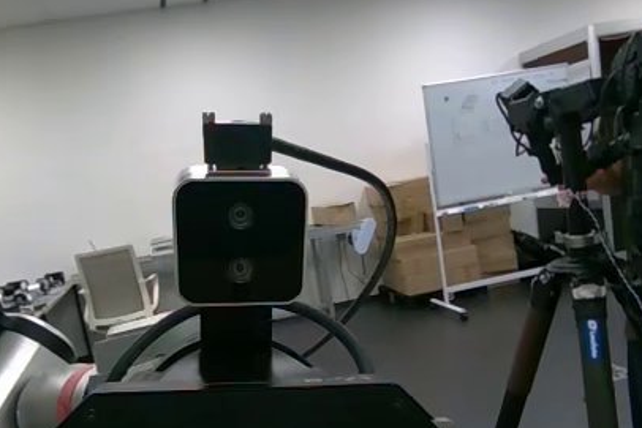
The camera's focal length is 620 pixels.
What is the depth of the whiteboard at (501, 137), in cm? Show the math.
True size: about 84.8 cm
Edge pixels: (492, 76), (511, 193)
Size in pixels = sqrt((511 - 492)^2 + (193 - 76)^2) = 119 px
Distance = focal length * true size / size in pixels = 620 * 84.8 / 119 = 441.8 cm
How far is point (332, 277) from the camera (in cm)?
500.7
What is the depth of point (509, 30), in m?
5.028
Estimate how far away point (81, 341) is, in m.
4.676
